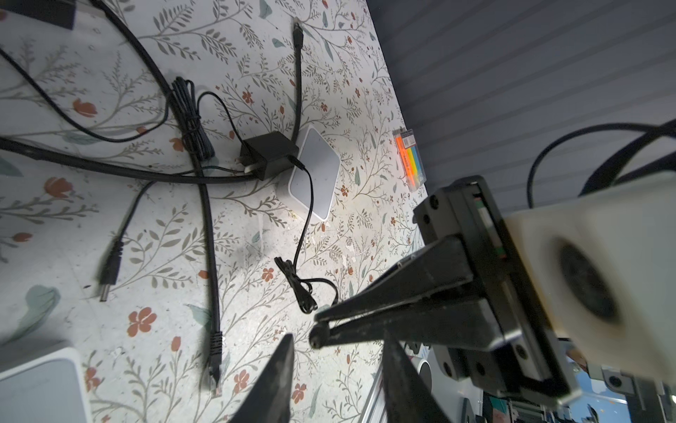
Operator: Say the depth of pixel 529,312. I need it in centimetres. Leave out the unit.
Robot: 10.8
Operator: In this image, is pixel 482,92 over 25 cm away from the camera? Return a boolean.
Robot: true
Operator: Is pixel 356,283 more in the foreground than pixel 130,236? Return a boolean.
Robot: false
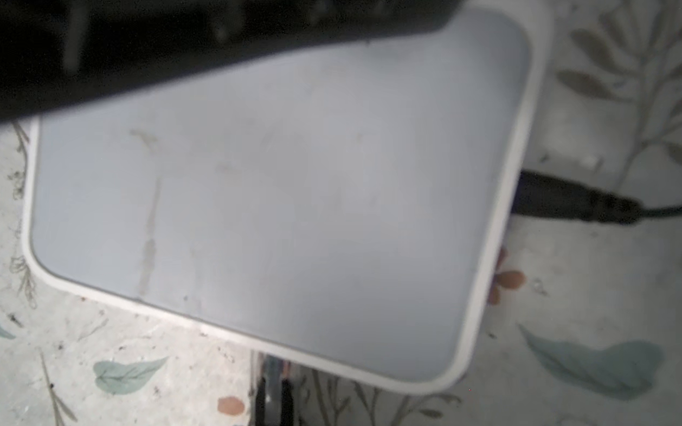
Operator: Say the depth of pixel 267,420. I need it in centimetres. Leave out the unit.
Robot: 8.5
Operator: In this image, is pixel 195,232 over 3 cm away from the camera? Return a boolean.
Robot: true
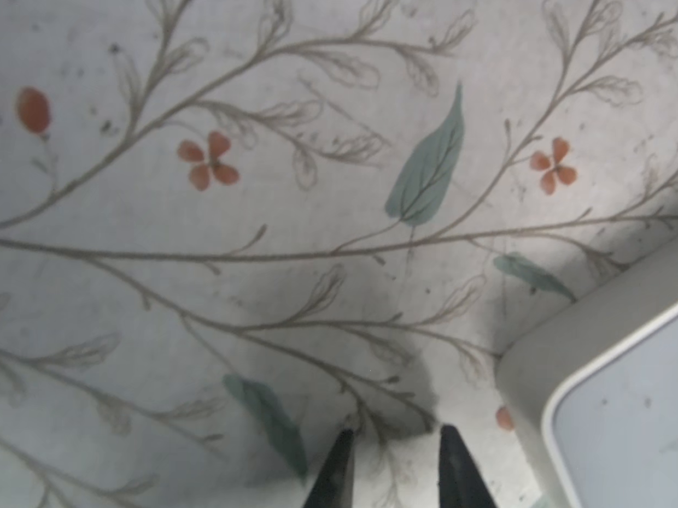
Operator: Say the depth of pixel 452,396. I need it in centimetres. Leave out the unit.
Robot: 10.1
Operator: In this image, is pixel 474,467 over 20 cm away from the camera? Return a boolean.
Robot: false
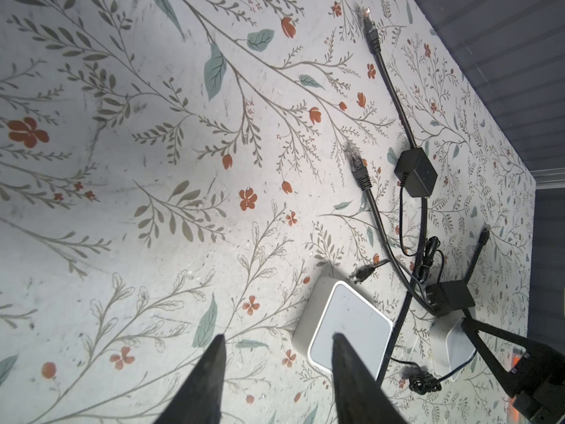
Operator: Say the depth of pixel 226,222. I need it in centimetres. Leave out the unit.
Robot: 18.0
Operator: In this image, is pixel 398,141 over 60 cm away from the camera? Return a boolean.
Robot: false
